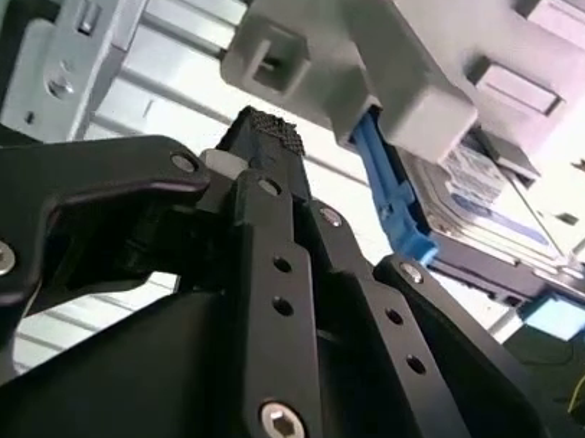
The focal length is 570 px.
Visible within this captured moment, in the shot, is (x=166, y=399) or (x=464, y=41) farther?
(x=464, y=41)

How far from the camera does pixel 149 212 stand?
101 mm

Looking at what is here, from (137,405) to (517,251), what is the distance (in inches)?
9.43

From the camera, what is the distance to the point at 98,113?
14.78 inches

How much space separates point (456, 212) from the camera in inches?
10.72

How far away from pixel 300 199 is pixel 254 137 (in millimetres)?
29

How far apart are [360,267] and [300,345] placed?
0.129 feet

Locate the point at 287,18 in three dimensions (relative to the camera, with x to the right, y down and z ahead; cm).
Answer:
(-0.3, -12.2, 34.1)

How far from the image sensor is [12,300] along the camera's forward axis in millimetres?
65

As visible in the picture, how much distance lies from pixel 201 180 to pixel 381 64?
0.640ft

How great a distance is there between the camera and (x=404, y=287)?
11.6cm

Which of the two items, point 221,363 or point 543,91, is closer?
point 221,363

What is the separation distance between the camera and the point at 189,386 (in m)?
0.073

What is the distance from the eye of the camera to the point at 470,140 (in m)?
0.380

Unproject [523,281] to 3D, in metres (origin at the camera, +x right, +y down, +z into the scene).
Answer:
(0.102, 0.027, 0.270)

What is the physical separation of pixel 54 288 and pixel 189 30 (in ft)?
0.941

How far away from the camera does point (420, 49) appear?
0.853 feet

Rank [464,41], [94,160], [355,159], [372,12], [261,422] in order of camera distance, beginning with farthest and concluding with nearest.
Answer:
1. [355,159]
2. [464,41]
3. [372,12]
4. [94,160]
5. [261,422]

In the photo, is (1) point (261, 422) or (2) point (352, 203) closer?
(1) point (261, 422)

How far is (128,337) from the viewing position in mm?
75

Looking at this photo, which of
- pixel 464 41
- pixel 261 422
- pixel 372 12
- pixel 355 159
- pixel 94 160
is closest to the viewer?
pixel 261 422

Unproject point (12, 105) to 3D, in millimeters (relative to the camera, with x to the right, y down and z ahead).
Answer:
(-98, -39, 188)
